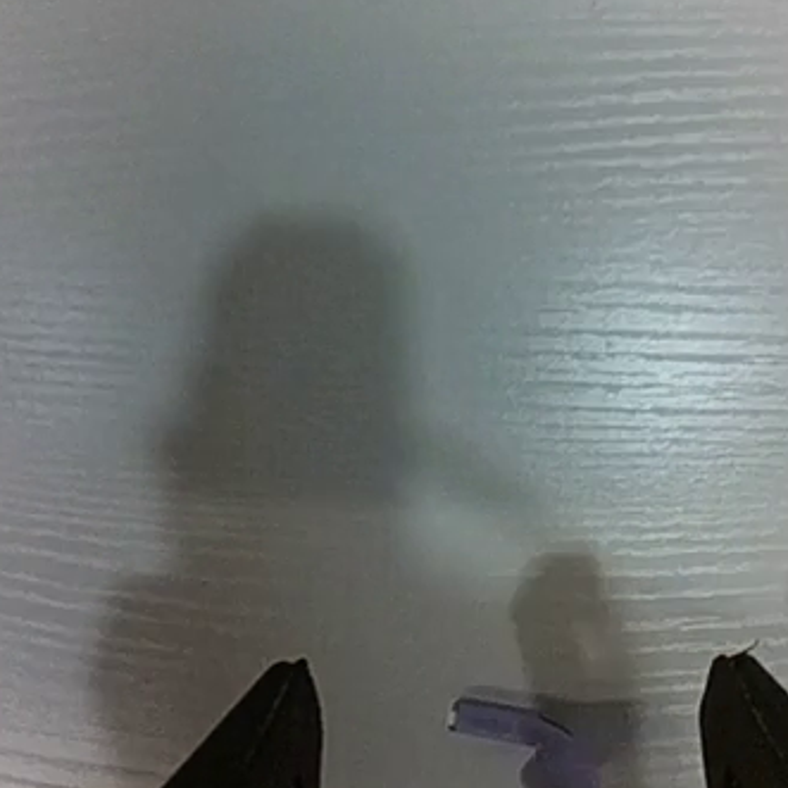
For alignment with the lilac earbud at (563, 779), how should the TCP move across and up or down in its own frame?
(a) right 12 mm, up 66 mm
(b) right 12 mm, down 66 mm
(b) right 12 mm, down 66 mm
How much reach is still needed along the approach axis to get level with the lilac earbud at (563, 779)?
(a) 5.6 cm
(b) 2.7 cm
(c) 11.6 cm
(b) 2.7 cm
